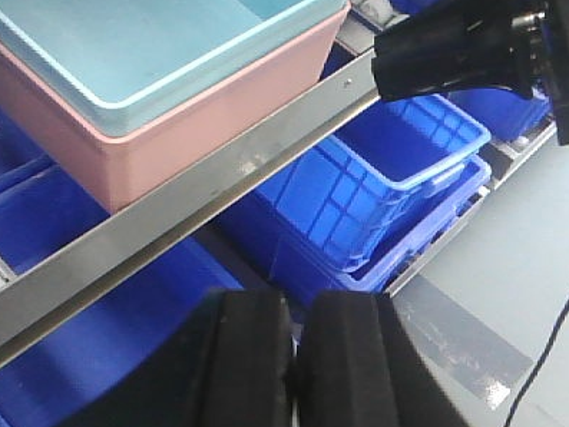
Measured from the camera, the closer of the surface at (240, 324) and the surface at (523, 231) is the surface at (240, 324).
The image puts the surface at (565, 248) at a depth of 1595 millimeters.
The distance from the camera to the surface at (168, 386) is 89 millimeters.
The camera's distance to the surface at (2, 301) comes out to 461 millimeters.
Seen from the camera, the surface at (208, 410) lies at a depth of 87 millimeters.
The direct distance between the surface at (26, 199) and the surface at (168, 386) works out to 802 millimeters.
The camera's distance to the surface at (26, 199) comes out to 836 millimeters.
